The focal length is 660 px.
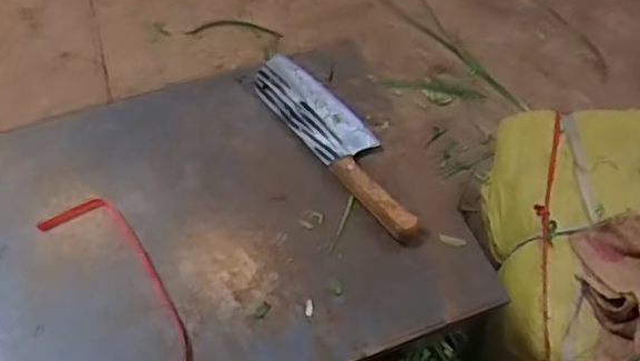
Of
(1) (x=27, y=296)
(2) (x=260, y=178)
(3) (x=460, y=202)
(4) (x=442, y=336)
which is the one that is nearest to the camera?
(1) (x=27, y=296)

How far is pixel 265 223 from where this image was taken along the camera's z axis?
0.677 m

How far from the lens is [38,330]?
1.991 feet

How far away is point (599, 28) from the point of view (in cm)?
127.3

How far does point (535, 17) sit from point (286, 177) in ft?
2.453

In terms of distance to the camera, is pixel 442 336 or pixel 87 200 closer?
pixel 87 200

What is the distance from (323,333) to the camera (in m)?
0.619

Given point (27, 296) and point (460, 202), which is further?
point (460, 202)

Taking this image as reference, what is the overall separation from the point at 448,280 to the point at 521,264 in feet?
0.779

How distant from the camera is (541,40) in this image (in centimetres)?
122.3

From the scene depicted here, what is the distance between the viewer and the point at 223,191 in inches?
27.14

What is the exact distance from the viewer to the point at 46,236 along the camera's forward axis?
645 mm

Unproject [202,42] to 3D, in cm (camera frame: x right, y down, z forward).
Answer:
(-20.1, -23.3, 113.5)

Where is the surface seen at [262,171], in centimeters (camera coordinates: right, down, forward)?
(-6.1, -0.9, 69.8)

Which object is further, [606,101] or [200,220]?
[606,101]

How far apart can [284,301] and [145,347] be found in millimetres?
136

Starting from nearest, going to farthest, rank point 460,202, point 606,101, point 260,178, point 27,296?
1. point 27,296
2. point 260,178
3. point 460,202
4. point 606,101

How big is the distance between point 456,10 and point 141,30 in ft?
1.852

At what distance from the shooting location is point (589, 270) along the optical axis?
80.9 cm

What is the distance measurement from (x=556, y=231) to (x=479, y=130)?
333 mm

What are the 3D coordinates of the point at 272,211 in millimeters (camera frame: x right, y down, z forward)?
(-50, 32, 682)

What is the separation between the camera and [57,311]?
0.618 metres

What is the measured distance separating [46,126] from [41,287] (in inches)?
6.96
